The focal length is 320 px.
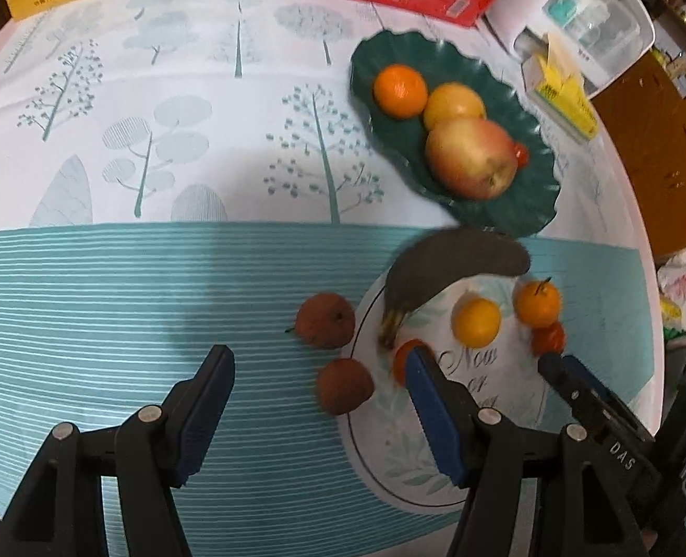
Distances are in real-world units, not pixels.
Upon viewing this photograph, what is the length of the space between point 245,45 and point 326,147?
13.5cm

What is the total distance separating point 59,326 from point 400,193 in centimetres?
24.7

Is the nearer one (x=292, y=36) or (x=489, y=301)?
(x=489, y=301)

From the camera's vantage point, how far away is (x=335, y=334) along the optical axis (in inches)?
6.40

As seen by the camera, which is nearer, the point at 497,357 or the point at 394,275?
the point at 394,275

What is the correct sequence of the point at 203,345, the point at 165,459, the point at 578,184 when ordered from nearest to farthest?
the point at 165,459, the point at 203,345, the point at 578,184

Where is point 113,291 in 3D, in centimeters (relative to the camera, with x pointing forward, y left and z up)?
(15.0, 13.1, -0.8)

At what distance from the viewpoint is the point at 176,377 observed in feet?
0.500

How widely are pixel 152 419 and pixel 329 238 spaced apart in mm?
154

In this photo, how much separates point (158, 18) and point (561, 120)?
542 mm

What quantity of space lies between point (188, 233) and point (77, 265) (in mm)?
75

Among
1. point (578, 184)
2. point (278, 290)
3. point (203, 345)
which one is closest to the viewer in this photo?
point (203, 345)

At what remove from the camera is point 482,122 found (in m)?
0.186

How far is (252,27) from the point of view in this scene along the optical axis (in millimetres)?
230

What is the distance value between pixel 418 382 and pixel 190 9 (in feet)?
1.239

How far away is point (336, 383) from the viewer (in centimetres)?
15.4

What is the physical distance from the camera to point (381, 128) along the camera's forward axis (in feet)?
0.697

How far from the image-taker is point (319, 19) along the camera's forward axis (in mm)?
261

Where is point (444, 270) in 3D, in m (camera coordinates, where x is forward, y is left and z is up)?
(0.193, -0.063, 0.005)

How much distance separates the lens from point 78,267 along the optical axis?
0.144m

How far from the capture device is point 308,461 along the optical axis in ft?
0.539

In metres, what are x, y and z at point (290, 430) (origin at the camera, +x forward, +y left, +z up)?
(0.166, 0.028, -0.086)
